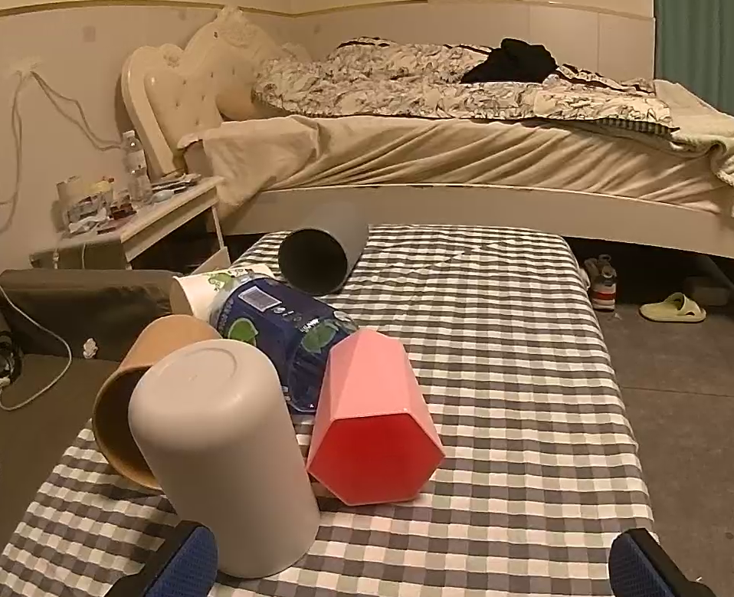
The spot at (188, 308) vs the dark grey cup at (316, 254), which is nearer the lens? The spot at (188, 308)
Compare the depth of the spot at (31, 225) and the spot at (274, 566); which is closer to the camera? The spot at (274, 566)
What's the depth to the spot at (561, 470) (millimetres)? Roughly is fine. Approximately 240 millimeters
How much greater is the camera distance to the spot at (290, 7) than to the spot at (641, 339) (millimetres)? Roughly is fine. Approximately 1303 millimeters
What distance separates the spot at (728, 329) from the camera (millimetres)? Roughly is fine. Approximately 1224 millimeters
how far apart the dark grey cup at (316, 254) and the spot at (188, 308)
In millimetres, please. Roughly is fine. Approximately 158 millimeters
